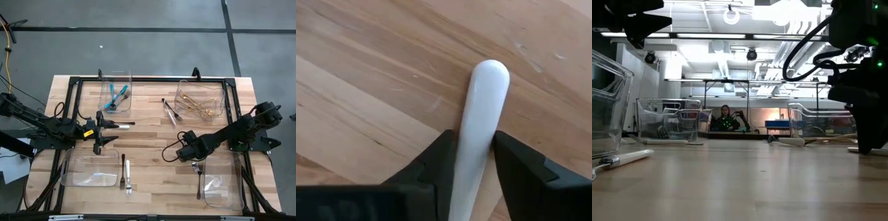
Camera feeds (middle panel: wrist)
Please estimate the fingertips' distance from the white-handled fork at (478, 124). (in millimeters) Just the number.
18
